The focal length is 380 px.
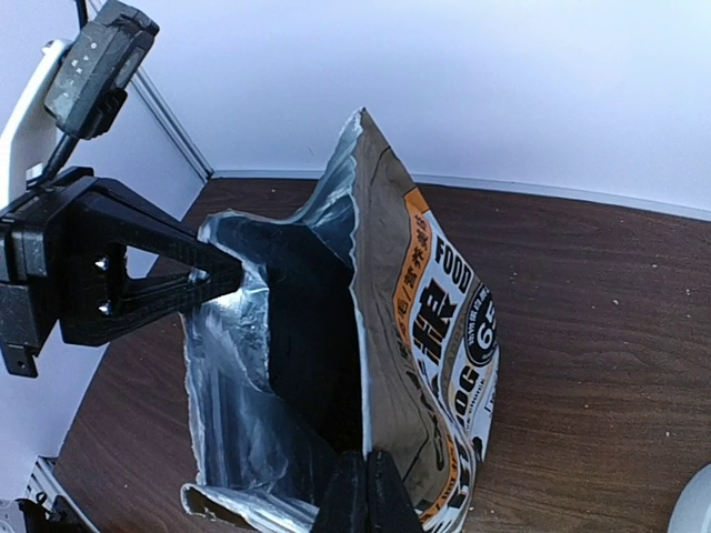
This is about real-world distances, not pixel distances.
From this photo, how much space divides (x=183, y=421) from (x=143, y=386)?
0.373ft

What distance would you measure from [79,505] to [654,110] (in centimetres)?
102.6

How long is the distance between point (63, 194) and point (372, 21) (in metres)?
0.432

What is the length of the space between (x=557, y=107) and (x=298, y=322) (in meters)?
0.433

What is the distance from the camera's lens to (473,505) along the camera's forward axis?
12.46 inches

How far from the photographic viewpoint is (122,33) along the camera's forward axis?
0.323 feet

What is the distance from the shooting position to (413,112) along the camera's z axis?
0.516 m

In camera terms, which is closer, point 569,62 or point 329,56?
point 569,62

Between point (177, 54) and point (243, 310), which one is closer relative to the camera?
point (243, 310)

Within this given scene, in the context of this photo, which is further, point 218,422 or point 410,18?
point 410,18

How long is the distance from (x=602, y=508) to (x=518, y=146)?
0.473m

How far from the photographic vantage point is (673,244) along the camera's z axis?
40.1cm

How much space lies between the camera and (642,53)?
0.998 ft

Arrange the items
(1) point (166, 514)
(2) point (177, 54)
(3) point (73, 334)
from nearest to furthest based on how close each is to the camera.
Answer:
(3) point (73, 334) → (1) point (166, 514) → (2) point (177, 54)

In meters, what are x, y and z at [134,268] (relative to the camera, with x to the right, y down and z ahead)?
(-0.439, 0.008, 0.643)

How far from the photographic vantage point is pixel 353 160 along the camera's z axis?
0.534 feet

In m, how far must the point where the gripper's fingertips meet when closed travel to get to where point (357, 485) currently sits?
0.020

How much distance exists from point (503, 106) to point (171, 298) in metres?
0.465

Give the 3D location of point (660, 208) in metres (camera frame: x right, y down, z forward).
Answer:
(0.452, -0.084, 0.440)

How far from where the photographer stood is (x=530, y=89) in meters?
0.415

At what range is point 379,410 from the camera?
10.2 centimetres

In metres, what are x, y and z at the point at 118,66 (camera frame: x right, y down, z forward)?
(-0.090, -0.074, 0.107)

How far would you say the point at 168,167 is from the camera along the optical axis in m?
0.731

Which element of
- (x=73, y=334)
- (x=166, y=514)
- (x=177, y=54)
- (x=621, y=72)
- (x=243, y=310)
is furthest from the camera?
(x=177, y=54)

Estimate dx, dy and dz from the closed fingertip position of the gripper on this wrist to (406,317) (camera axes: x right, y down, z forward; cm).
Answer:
(1.8, -3.2, 6.9)

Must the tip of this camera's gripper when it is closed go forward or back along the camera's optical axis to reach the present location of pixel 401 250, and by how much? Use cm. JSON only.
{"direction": "forward", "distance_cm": 7.8}

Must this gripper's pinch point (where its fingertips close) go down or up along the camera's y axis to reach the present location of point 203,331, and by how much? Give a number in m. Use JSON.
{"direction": "up", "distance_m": 0.024}
